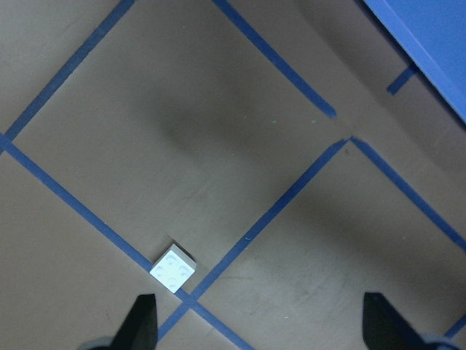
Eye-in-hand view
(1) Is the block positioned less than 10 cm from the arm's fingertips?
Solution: Nope.
